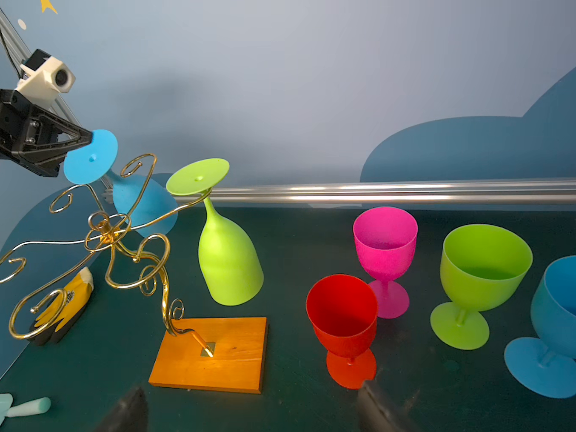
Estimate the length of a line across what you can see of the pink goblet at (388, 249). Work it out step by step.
Actual size ≈ 18.4 cm
Opposite edges: (381, 206), (399, 315)
Apparent size = √((399 - 381)² + (315 - 206)²) = 110 px
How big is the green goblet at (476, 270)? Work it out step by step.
Actual size ≈ 18.1 cm
Opposite edges: (438, 336), (502, 228)
Apparent size = √((502 - 438)² + (336 - 228)²) = 126 px
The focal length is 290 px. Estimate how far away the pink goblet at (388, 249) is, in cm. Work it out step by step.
Depth = focal length · actual size / apparent size = 290 · 18.4 / 110 = 48.5 cm
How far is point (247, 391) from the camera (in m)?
0.470
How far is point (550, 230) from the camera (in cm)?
50.6
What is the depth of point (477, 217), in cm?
56.6
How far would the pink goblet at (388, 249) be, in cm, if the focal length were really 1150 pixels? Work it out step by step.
Depth = focal length · actual size / apparent size = 1150 · 18.4 / 110 = 192.4 cm
